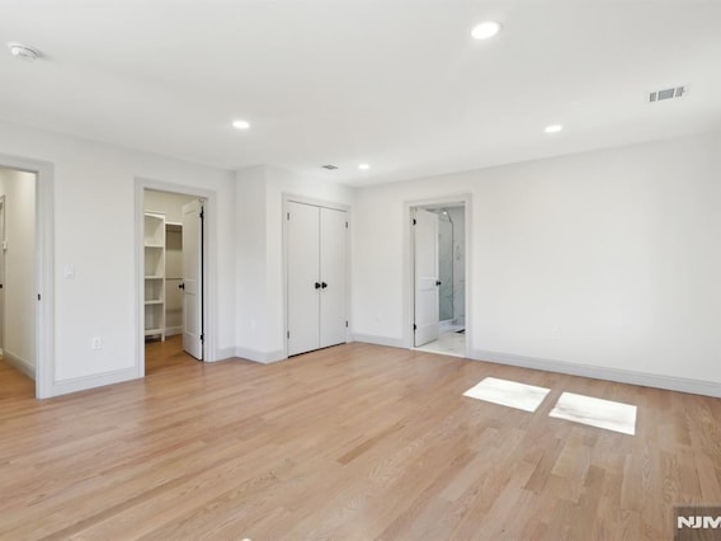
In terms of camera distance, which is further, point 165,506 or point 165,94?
point 165,94

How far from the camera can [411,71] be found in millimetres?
2604

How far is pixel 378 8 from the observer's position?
1954 millimetres

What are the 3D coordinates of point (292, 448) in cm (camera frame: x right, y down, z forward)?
(-47, 121, 266)

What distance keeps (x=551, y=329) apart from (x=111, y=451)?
446cm

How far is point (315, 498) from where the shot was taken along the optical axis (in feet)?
6.89

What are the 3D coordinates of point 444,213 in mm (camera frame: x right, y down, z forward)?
(1807, -1220, 8542)

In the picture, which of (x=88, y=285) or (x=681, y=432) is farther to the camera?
(x=88, y=285)

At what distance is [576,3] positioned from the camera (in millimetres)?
1948

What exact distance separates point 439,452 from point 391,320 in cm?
344

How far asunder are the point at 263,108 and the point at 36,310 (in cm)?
289

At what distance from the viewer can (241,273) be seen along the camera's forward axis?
520 centimetres

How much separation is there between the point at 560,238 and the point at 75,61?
472 cm

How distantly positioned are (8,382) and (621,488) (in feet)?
18.1

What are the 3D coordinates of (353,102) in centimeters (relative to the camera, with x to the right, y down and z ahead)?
(-6, -131, 307)

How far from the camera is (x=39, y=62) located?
2400 mm

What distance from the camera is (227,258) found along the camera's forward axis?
518 cm

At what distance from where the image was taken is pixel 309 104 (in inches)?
123

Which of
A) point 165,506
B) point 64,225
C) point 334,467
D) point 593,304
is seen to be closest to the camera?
point 165,506

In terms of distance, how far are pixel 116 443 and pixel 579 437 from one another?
3299 mm

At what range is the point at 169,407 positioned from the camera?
342 cm

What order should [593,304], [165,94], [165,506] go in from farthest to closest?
[593,304]
[165,94]
[165,506]

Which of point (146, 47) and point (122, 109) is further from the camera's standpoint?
point (122, 109)
